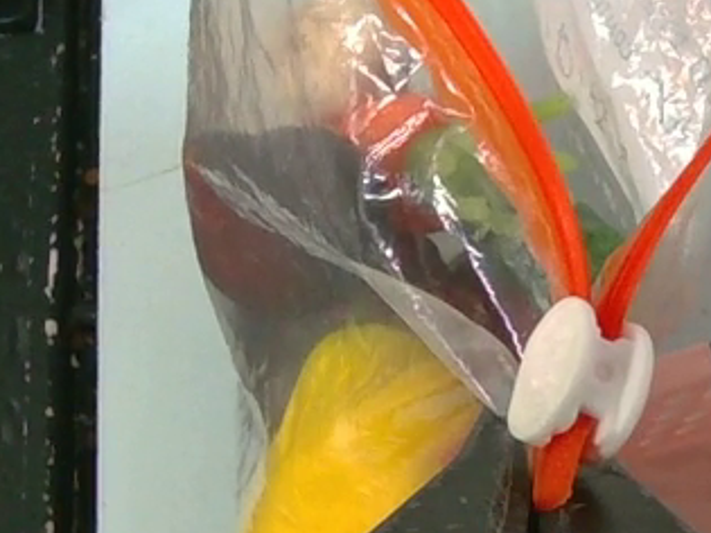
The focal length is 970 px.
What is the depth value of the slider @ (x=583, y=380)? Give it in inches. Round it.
~4 inches
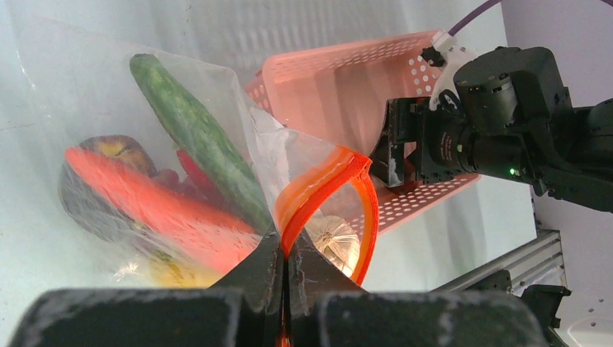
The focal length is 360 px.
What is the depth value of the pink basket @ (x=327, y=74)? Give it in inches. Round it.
~19 inches
